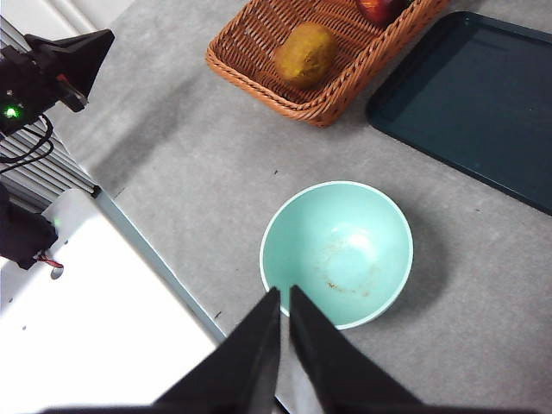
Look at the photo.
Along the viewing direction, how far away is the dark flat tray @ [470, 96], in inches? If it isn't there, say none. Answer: Looking through the camera, the dark flat tray @ [470, 96] is about 14.7 inches away.
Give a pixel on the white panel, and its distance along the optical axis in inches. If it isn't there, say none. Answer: [96, 320], 16.3 inches
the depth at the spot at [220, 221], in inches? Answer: The image puts the spot at [220, 221] at a depth of 16.4 inches.
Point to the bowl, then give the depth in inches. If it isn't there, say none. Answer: [336, 252], 13.9 inches
